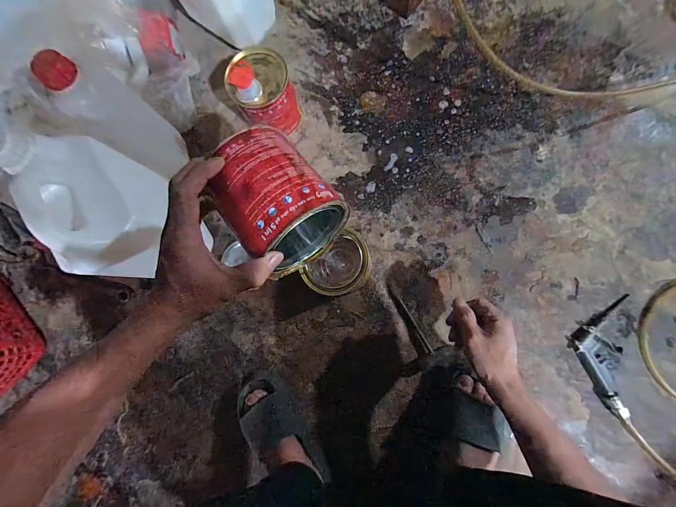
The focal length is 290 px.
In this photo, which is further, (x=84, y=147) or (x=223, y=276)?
(x=84, y=147)

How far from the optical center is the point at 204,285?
257 mm

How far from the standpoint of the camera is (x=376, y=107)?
0.601 meters

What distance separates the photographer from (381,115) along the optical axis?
597 millimetres

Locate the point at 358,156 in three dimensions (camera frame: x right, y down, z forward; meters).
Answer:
(0.041, -0.198, 0.597)

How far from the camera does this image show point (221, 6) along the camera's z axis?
52.9cm

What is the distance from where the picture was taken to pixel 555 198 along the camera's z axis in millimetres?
548

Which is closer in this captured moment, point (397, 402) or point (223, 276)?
point (223, 276)

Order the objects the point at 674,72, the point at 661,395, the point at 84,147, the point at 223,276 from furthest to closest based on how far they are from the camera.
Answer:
the point at 674,72 > the point at 661,395 > the point at 84,147 > the point at 223,276

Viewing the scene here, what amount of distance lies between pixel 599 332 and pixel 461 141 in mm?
421

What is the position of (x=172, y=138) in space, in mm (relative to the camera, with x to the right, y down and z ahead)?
(-319, -222, 564)

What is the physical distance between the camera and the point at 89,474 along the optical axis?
0.576 m

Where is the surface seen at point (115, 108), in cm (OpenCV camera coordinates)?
(-34.6, -22.5, 45.4)

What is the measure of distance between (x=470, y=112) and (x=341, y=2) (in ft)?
1.236

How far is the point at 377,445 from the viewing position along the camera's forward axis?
0.529 m

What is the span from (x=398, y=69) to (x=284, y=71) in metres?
0.244

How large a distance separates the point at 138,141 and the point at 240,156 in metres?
0.345

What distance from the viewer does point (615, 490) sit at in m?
0.496

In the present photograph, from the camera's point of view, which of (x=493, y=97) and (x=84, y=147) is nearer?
(x=84, y=147)

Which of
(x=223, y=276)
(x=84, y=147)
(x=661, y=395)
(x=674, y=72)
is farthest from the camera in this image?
(x=674, y=72)

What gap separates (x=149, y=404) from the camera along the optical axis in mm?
588

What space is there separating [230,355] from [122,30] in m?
0.641

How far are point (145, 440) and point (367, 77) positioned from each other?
865mm
